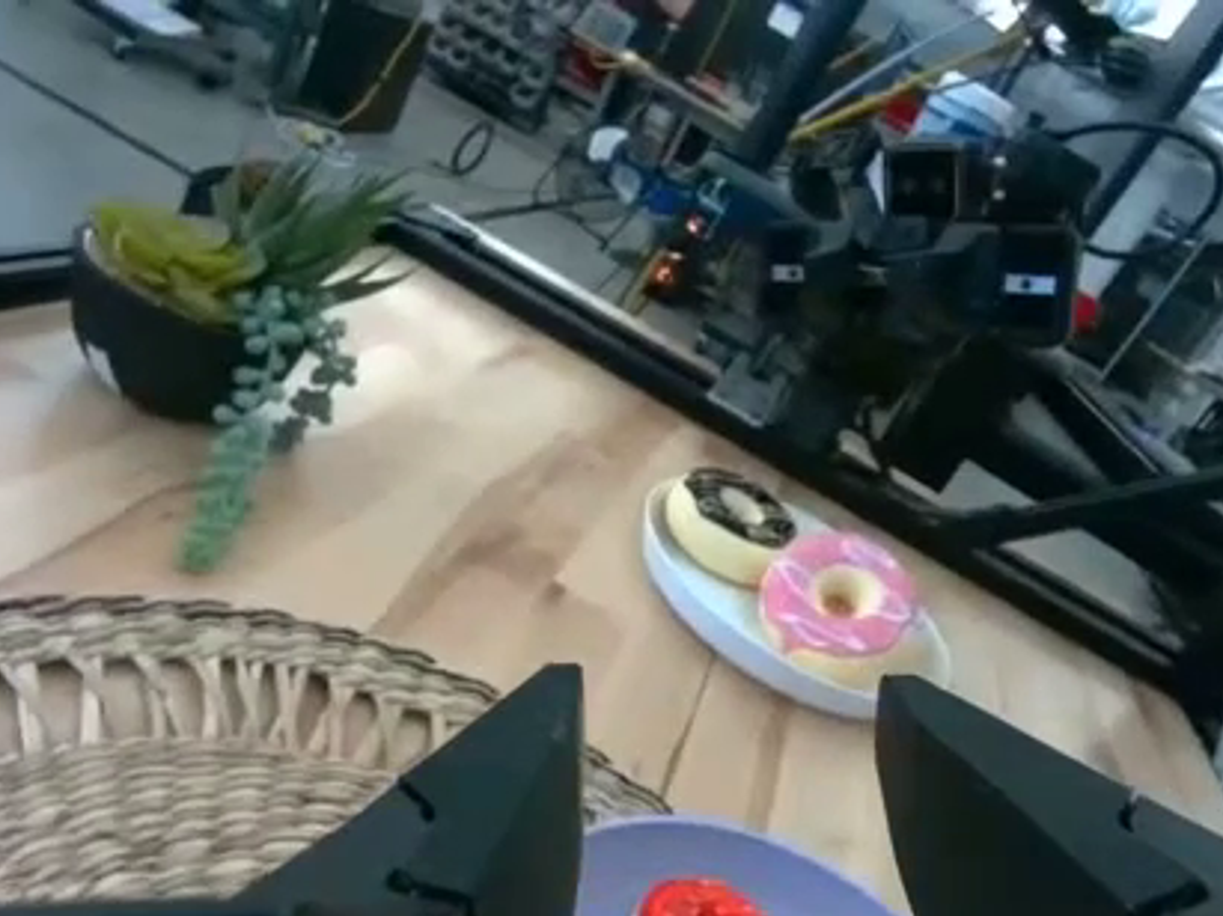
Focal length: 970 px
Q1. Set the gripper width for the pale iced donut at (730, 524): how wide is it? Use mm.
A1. 64 millimeters

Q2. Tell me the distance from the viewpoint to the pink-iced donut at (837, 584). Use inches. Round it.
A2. 19 inches

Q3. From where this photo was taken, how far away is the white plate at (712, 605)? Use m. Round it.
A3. 0.46 meters

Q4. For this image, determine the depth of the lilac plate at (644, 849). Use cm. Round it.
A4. 29 centimeters

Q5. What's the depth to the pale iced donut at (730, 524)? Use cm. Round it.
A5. 49 centimeters

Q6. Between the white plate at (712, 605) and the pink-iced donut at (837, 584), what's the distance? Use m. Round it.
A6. 0.08 meters

